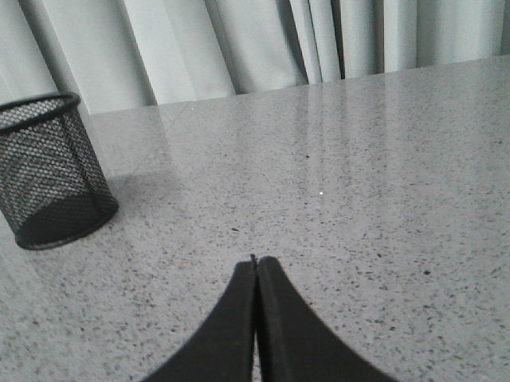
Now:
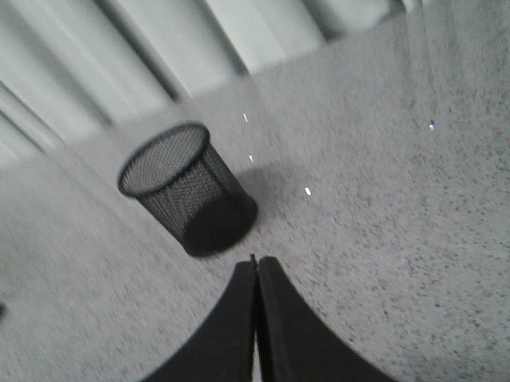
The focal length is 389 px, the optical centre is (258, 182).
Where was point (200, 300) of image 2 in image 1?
[11, 290]
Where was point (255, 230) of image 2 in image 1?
[106, 227]
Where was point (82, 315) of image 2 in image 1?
out of view
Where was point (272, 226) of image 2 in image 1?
[127, 225]
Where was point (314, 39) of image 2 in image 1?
[226, 89]
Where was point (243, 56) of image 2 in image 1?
[154, 89]
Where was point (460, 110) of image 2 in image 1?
[332, 150]
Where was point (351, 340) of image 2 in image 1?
[174, 330]
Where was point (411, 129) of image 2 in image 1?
[289, 159]
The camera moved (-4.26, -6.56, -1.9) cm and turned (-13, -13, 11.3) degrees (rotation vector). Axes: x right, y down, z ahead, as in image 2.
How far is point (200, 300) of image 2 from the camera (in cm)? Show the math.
Match in image 1: (11, 290)
Lens distortion: small
Without the rotation = (11, 290) rotated by (13, 13, -11.3) degrees = (142, 225)
Shift in y = 225 - 300 = -75 px
Pixels from centre = 225 - 182 = 43 px
Depth = (focal length · move down - pixels from centre · move ahead) / shift = (389 · (-6.56) - 43 · (-1.9)) / (-75) = (-2551.84 - (-81.7)) / (-75) = -2470.14 / (-75) = 32.9 cm
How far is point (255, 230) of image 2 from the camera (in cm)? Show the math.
Match in image 1: (106, 227)
Lens distortion: small
Without the rotation = (106, 227) rotated by (13, 13, -11.3) degrees = (204, 157)
Shift in y = 157 - 230 = -73 px
Pixels from centre = 157 - 182 = -25 px
Depth = (focal length · move down - pixels from centre · move ahead) / shift = (389 · (-6.56) - (-25) · (-1.9)) / (-73) = (-2551.84 - 47.5) / (-73) = -2599.34 / (-73) = 35.6 cm
